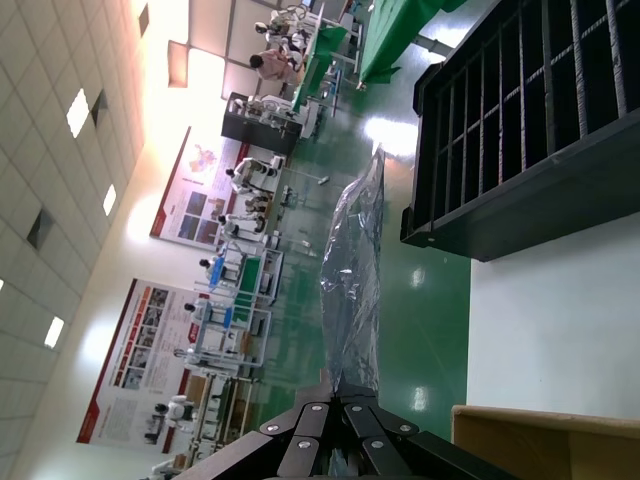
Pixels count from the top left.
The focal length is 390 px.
Operator: How far does the camera sit from the spot at pixel [123, 425]?
Robot: around 6.99 m
Operator: Which one is closer up, the box located at [541, 439] or the green floor located at [439, 310]?
Robot: the box
Operator: I need to know: is the spot at pixel [190, 279] nearer the camera than the spot at pixel [90, 126] is? Write 1 for yes and 0 for no.
Robot: 0
Operator: What's the 3D distance the spot at pixel [94, 318] to the spot at pixel [123, 425]?
Robot: around 2.02 m
Operator: How far is the spot at pixel [65, 169] beyond the spot at pixel [427, 180] as seen from the camera?
Robot: around 4.86 m
Operator: Tell me if the spot at pixel [94, 318] is nearer to the camera than 4 m. Write 1 for yes and 0 for no.
Robot: 0
